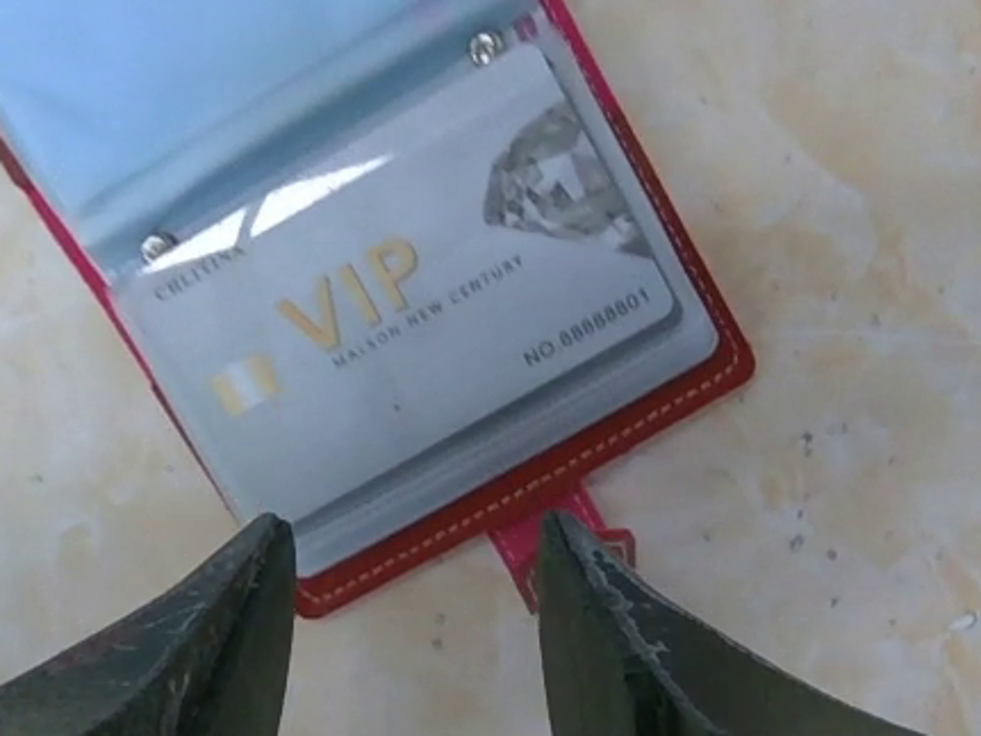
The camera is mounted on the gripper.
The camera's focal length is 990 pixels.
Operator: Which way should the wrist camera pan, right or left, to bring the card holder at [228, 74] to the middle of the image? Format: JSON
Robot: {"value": "left"}
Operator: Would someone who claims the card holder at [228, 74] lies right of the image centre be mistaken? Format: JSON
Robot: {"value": "yes"}
